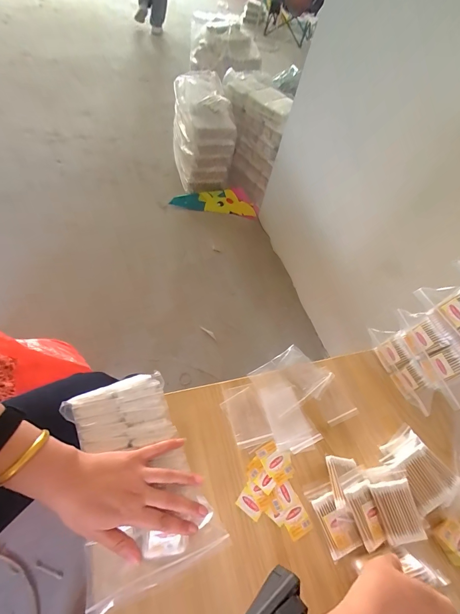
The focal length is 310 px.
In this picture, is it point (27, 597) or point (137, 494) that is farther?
point (27, 597)

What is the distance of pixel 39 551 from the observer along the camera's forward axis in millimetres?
763

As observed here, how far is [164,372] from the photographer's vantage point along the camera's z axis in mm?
1180

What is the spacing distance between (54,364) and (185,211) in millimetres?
1011

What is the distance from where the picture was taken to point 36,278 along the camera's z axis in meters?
1.317

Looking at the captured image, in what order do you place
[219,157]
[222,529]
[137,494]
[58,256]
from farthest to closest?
[219,157]
[58,256]
[222,529]
[137,494]

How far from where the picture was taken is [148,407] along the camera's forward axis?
45.5cm

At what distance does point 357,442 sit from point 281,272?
0.877 m

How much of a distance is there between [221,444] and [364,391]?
0.982ft

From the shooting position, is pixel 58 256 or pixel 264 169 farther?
pixel 264 169

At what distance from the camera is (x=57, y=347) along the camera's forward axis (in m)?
0.984

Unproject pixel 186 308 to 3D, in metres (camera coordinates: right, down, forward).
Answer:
(-0.191, 0.006, 1.350)

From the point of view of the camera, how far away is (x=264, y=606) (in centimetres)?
29.4

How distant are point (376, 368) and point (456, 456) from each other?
7.49 inches

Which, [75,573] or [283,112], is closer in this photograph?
[75,573]

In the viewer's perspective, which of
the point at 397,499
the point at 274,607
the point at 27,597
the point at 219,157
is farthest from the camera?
the point at 219,157

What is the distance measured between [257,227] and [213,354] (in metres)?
0.614

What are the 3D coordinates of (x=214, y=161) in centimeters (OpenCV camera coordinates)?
(-7.8, -73.7, 155.8)

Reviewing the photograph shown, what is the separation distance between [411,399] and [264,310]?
77.2 centimetres

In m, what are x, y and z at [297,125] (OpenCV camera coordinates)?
(0.293, -0.782, 1.330)

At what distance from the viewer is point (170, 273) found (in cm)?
138.3

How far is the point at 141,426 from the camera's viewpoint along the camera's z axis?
439 mm

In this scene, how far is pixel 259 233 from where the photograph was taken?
139.4cm
